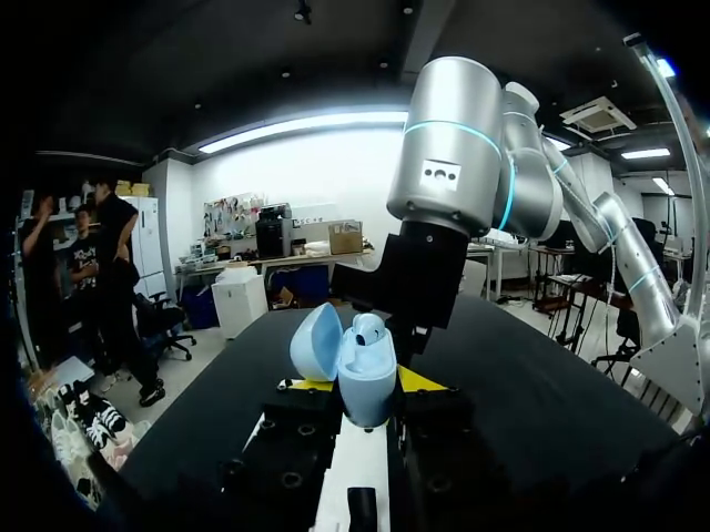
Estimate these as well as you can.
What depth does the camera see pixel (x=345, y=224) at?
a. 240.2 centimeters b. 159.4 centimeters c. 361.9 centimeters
a. 240.2 centimeters

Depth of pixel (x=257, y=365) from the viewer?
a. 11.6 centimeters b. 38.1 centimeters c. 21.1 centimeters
b. 38.1 centimeters

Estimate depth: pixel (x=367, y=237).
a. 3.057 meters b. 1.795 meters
a. 3.057 meters

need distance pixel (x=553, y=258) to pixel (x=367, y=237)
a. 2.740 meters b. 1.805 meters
a. 2.740 meters

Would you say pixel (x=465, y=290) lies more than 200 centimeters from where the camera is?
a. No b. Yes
b. Yes

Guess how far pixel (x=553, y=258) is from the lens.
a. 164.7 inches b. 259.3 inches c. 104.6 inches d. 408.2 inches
c. 104.6 inches

